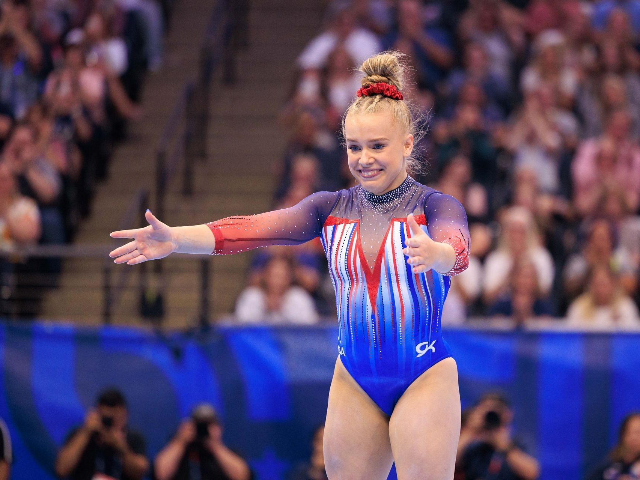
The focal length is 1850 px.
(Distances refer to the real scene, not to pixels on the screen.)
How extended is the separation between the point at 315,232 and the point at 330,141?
10.4 metres

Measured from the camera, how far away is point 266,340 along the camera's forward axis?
13.9 meters

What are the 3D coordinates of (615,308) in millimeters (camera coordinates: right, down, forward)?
(2399, 558, 15014)

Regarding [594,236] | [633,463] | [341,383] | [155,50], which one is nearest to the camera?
[341,383]

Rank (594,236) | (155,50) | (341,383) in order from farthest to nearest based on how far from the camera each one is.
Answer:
(155,50) → (594,236) → (341,383)

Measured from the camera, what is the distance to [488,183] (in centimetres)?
1813

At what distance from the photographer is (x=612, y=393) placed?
13.6m

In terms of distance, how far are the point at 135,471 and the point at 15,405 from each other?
1.19 m

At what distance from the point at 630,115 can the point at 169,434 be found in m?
6.84

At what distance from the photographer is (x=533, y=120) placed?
18007mm

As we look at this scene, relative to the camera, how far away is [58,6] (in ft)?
72.3

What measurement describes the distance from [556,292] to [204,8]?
31.7 feet

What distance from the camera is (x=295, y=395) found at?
13845 mm

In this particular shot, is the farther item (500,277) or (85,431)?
(500,277)

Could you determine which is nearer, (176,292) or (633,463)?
(633,463)

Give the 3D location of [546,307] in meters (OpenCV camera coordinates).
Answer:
(1.87, 0.56, 15.25)

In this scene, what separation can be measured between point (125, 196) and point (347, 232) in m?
12.7

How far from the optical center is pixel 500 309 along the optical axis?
15283 millimetres

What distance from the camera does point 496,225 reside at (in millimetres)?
16775

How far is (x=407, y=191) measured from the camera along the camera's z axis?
300 inches

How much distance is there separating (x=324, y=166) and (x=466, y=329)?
4.48 m

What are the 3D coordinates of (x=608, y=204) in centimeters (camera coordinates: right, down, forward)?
(257, -31, 1644)

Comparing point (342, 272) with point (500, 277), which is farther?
point (500, 277)
